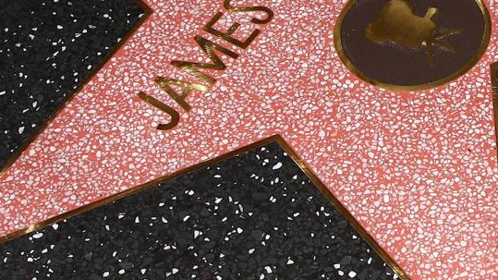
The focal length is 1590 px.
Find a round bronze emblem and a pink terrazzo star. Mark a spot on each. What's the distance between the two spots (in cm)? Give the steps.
Round bronze emblem: pixel (413, 31), depth ≈ 131.8 cm
Pink terrazzo star: pixel (293, 54), depth ≈ 131.4 cm
Difference across the image ≈ 10.0 cm
Depth difference = 131.8 − 131.4 = 0.4 cm
Straight-line distance = √(difference across the image² + depth difference²) = √(10.0² + 0.4²) = 10.0 cm
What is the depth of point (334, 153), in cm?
125.4
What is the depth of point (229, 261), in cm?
120.7
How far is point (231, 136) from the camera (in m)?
1.269
